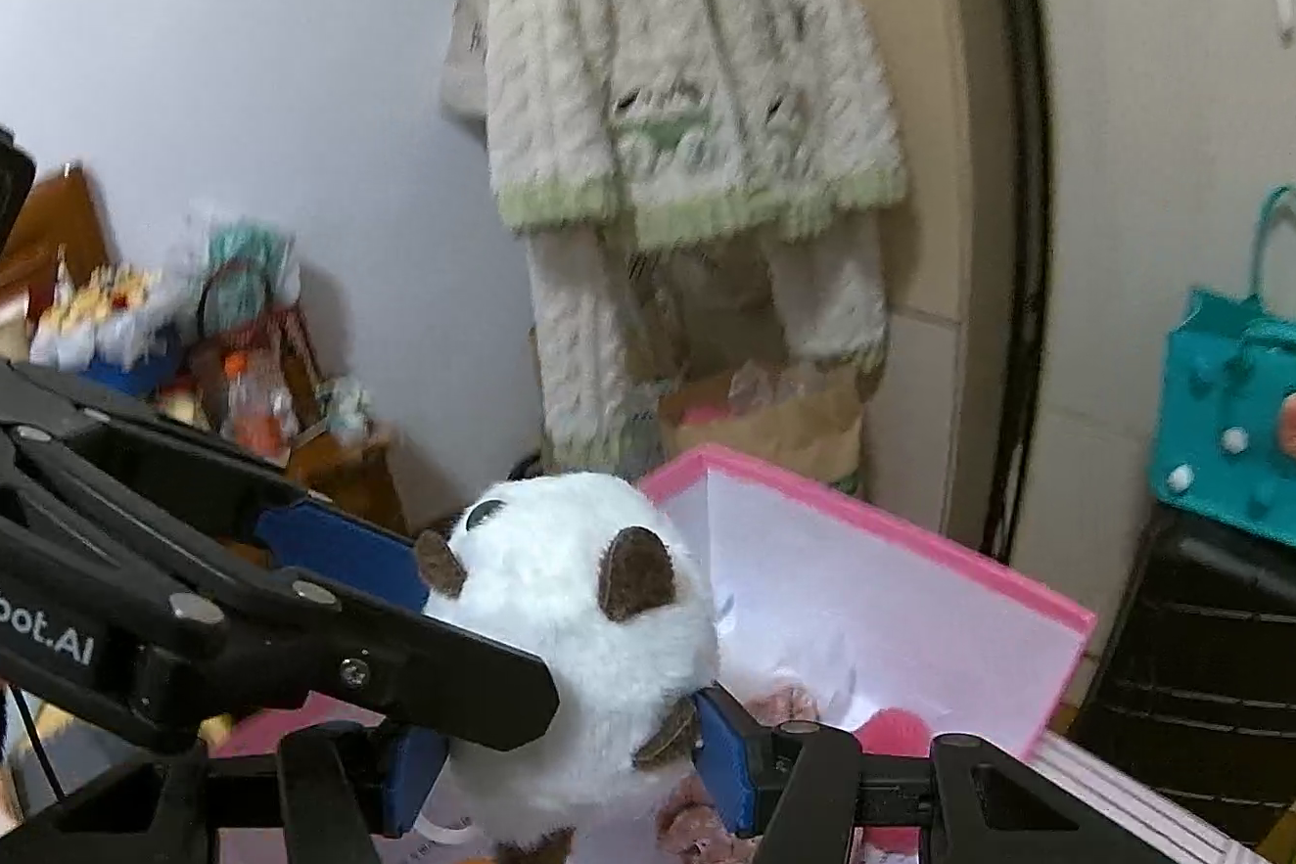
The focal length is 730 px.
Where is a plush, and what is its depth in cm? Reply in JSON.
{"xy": [574, 571], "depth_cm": 14.1}
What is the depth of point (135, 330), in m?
0.89
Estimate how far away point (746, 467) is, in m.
0.34
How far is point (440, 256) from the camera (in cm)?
132.9
